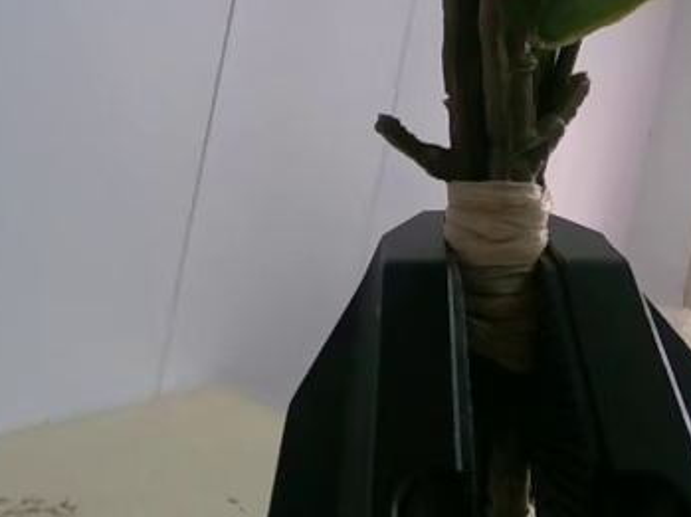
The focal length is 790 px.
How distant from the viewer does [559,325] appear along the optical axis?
0.069m

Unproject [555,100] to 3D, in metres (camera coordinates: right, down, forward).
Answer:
(0.022, -0.017, 0.080)

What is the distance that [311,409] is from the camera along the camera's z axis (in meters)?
0.067

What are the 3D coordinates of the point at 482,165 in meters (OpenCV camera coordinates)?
(0.014, -0.010, 0.081)

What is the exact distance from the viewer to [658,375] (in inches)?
2.54

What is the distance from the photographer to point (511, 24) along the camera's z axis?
2.97 inches

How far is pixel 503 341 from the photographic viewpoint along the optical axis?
79 millimetres

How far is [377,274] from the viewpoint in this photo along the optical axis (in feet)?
0.245

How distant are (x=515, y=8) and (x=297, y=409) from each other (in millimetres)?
43

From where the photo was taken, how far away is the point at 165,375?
2.675 feet

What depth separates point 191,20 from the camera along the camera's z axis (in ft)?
2.299

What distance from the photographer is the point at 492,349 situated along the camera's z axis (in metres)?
0.080

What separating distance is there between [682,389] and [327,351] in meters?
0.030

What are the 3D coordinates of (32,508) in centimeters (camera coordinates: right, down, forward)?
(-20.4, 16.3, 55.2)
